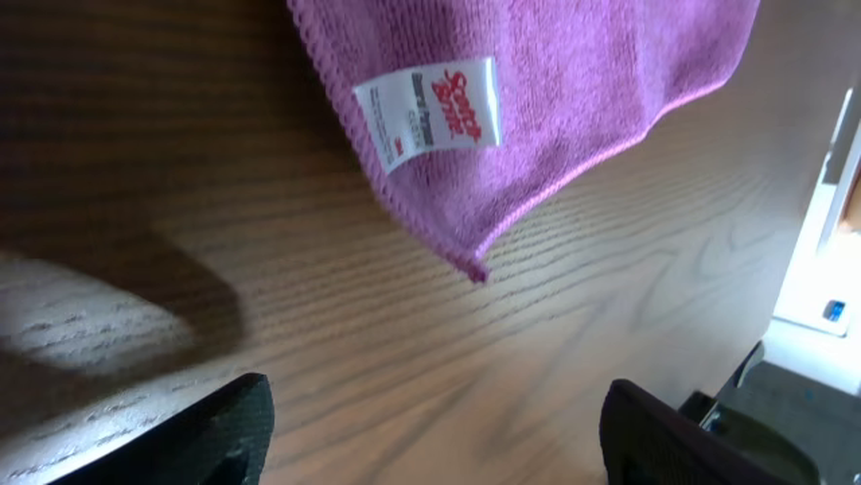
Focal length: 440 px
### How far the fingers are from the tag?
Measured at the fingertips, my distance to the tag is 6.6 centimetres.

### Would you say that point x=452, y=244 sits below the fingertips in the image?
No.

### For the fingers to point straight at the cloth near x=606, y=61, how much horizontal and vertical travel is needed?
For a straight-on approach to the cloth near x=606, y=61, shift the end effector 6.4 centimetres right and 6.2 centimetres up.

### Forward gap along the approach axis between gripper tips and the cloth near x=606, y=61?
Counting only the direction the gripper points, the cloth near x=606, y=61 is ahead of the jaw tips by 10.3 centimetres.

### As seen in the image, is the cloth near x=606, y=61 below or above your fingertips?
The cloth near x=606, y=61 appears above the fingertips in the image.

